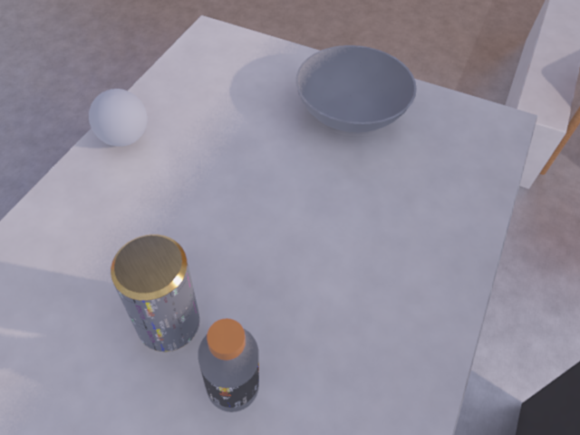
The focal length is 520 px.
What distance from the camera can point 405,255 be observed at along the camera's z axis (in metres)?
0.600

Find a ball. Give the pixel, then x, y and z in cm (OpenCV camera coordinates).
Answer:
(118, 117), at (-21.2, -12.4, 62.5)

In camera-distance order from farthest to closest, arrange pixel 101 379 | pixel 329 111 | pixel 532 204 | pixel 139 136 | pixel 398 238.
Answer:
pixel 532 204
pixel 329 111
pixel 139 136
pixel 398 238
pixel 101 379

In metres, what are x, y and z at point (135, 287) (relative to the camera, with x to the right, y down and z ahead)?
(-0.129, 0.059, 0.422)

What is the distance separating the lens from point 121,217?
612 millimetres

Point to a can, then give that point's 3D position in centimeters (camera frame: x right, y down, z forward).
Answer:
(157, 291), at (-11.0, 6.1, 42.2)

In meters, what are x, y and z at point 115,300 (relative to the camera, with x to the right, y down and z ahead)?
(-0.189, 0.090, 0.547)

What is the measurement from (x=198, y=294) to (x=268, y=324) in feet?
0.275

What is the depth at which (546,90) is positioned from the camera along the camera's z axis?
5.708ft

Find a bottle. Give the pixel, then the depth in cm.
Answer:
(229, 365), 41.1 cm

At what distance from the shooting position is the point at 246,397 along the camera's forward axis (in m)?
0.465

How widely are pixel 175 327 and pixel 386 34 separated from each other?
2.167 metres

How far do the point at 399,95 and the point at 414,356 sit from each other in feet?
1.208

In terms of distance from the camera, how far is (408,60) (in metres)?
2.255

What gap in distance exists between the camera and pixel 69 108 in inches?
78.66

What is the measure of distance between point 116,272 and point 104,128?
26.7 centimetres

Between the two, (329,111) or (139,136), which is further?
(329,111)

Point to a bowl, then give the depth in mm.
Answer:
(355, 88), 760 mm

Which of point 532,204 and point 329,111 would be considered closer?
point 329,111

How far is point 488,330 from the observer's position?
152.6cm

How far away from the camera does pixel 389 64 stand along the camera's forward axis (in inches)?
29.14
